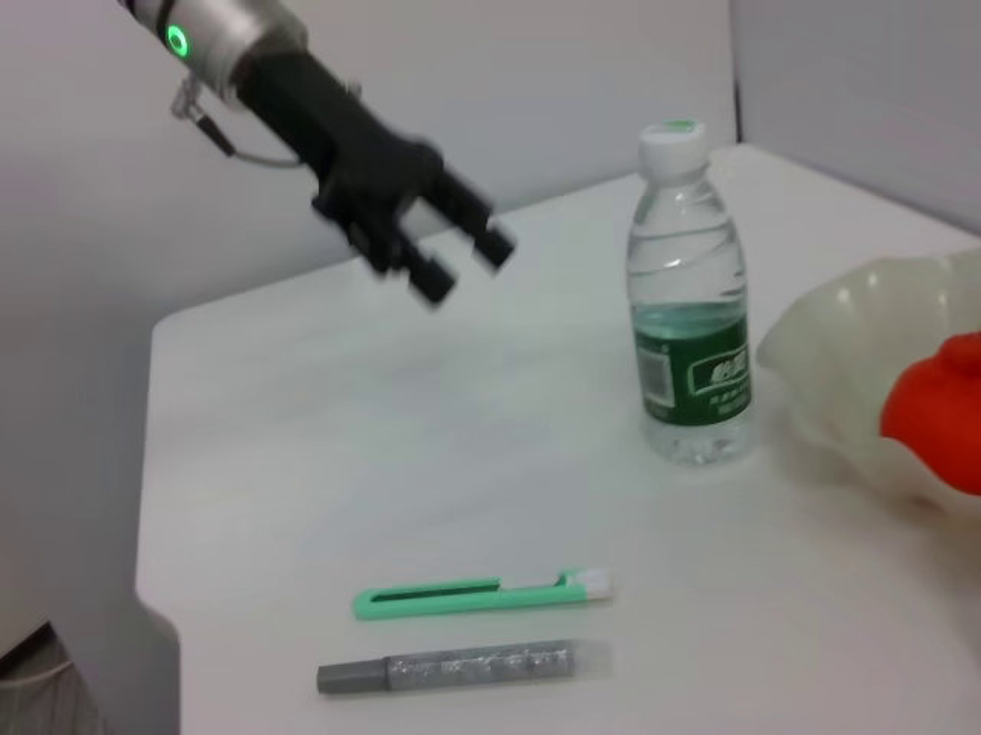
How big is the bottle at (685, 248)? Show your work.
Actual size ≈ 18.0 cm
Edge pixels: (680, 121), (694, 464)
Size in pixels = √((694 - 680)² + (464 - 121)²) = 343 px
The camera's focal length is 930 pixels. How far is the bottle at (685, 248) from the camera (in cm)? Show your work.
Depth = focal length × actual size / size in pixels = 930 × 18.0 / 343 = 48.8 cm
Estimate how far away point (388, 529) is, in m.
0.510
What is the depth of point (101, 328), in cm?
86.0
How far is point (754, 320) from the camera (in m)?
0.632
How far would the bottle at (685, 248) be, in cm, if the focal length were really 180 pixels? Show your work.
Depth = focal length × actual size / size in pixels = 180 × 18.0 / 343 = 9.4 cm
